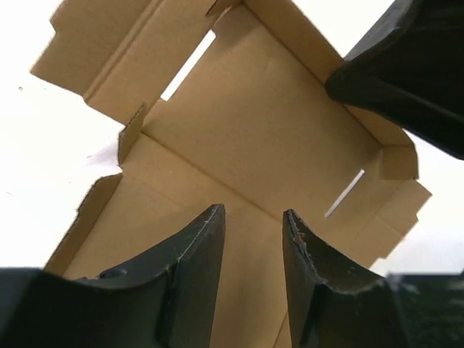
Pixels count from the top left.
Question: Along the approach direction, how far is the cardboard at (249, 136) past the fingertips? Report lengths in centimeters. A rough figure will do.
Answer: 5 centimeters

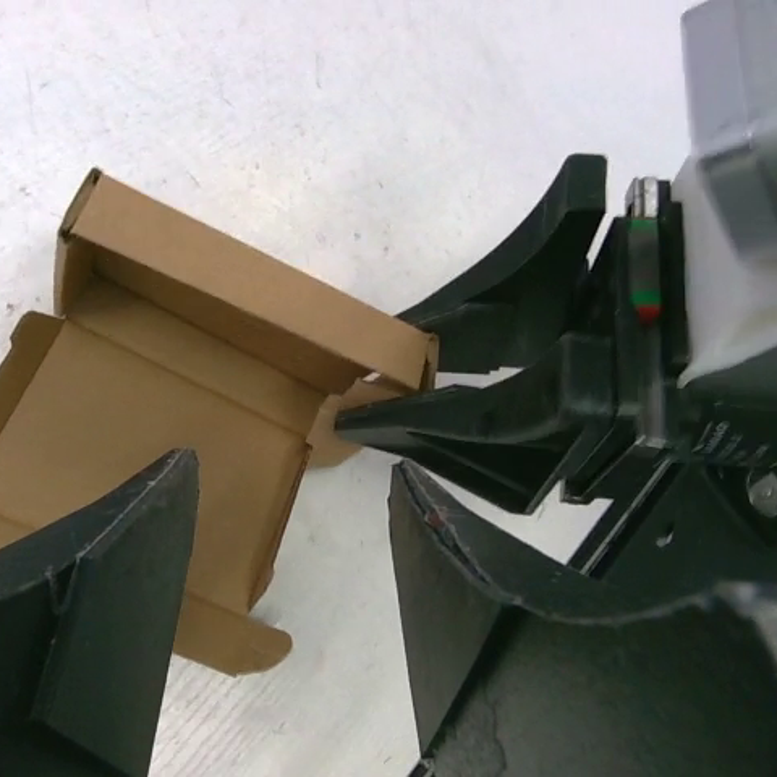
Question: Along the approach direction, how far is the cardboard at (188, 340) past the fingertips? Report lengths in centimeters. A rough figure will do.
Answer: 11 centimeters

